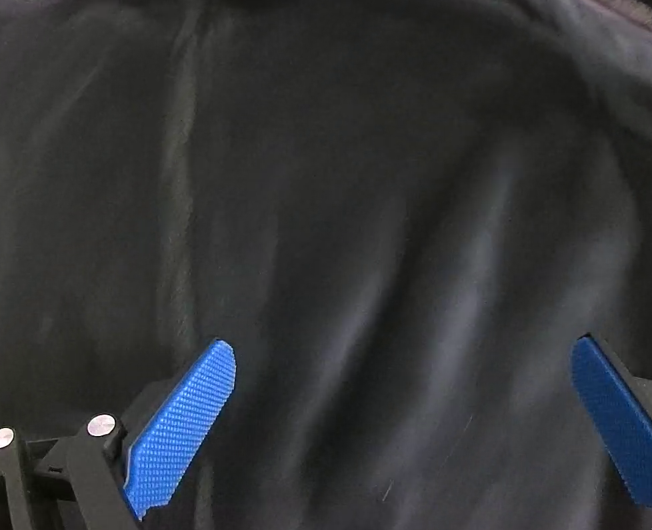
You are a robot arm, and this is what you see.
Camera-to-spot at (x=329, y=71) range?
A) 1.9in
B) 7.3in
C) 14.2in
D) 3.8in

B

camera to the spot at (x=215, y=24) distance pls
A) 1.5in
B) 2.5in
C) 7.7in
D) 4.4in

C

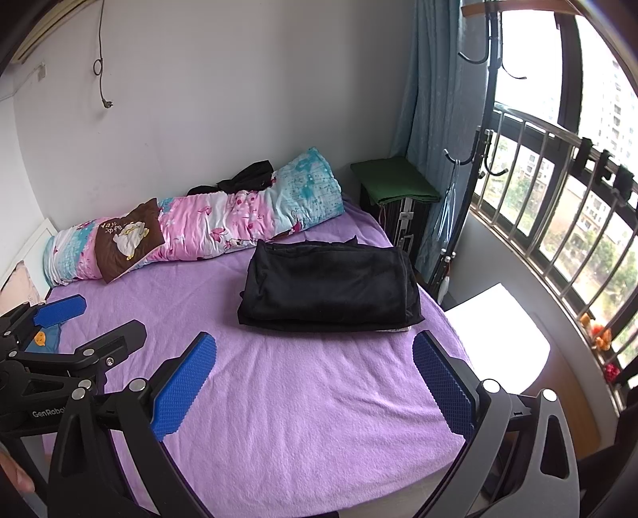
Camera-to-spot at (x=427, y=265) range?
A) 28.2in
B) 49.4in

B

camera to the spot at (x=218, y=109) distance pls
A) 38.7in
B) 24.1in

A

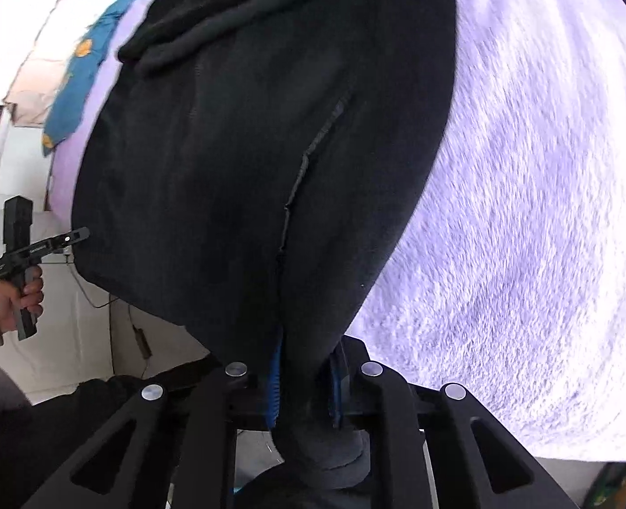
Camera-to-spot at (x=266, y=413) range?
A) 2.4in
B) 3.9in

A

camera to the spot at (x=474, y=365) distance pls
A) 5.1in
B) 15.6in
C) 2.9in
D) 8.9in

A

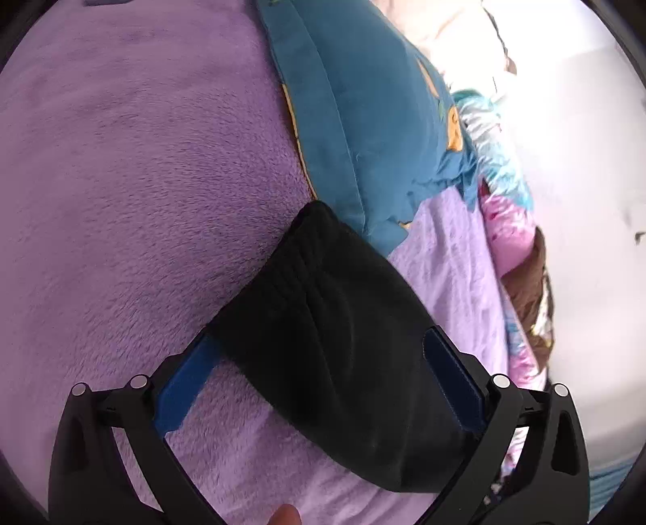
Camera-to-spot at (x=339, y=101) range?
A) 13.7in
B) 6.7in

B

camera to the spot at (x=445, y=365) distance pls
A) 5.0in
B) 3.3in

B

